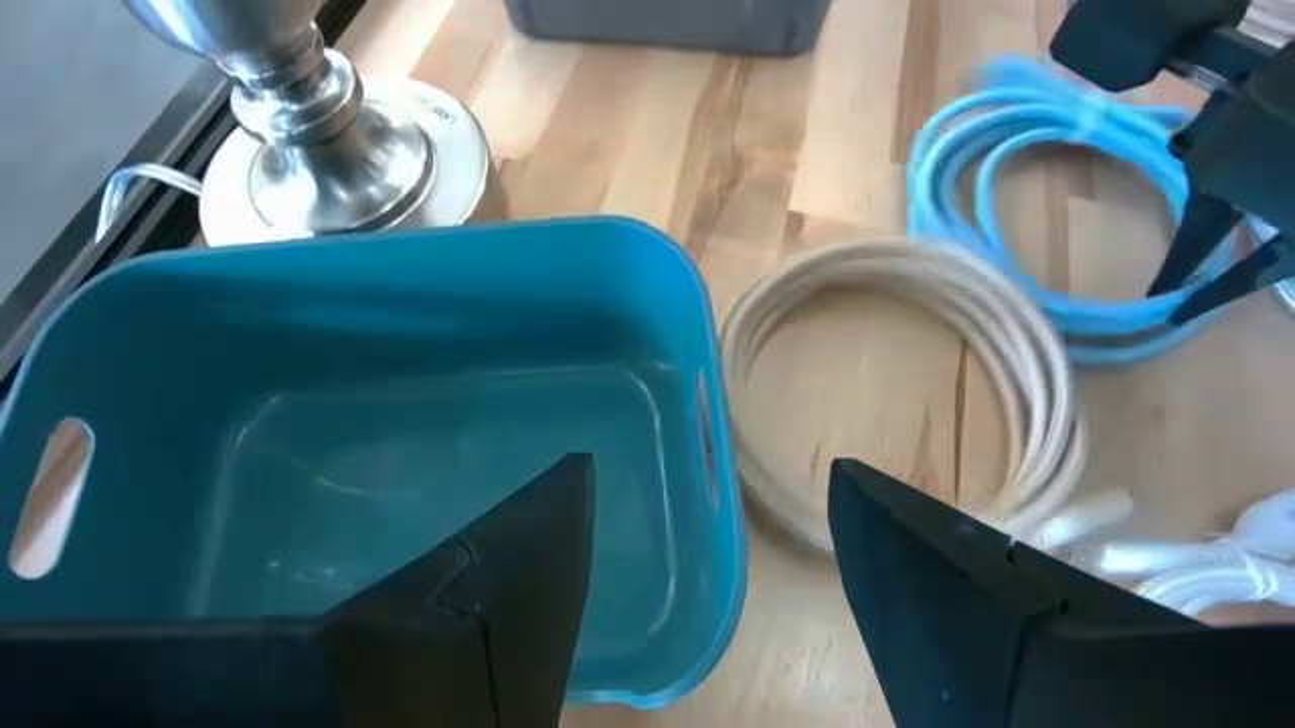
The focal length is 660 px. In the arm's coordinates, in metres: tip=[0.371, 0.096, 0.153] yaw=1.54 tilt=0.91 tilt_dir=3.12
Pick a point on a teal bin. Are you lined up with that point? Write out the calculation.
Teal bin: at (387, 385)
Going straight down, the gripper lands at: (690, 635)
Offset right in the picture: about -0.123 m
Offset up in the picture: about 0.097 m
Picture right, in the arm's axes = (cos(yaw), sin(yaw)) = (cos(1.54), sin(1.54)) = (0.031, 1.000)
Picture up, in the arm's axes = (-sin(yaw), cos(yaw)) = (-1.000, 0.031)
Move = offset right * picture right + offset up * picture up = -0.123 * (0.031, 1.000) + 0.097 * (-1.000, 0.031) = (-0.101, -0.120) m
Target = tip + move = (0.371, 0.096) + (-0.101, -0.120) = (0.270, -0.024) m
Distance to move = sqrt((-0.101)^2 + (-0.120)^2) = 0.157 m
Lined up (within 0.02 m)? 0.157 >= 0.02, so no
